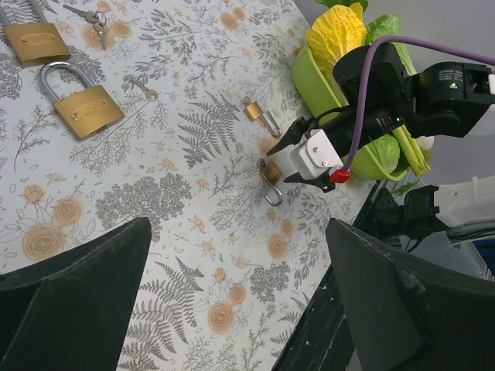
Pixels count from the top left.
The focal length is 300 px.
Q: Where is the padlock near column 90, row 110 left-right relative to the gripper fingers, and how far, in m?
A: Left by 0.188 m
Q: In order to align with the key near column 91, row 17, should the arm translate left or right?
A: Left
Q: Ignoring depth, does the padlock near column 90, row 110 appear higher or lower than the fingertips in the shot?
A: Higher
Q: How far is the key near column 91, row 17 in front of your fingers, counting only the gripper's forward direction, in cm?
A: 37.3 cm
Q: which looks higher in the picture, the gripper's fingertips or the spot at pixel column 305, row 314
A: The gripper's fingertips
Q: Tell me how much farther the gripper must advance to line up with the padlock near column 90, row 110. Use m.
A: 0.231 m
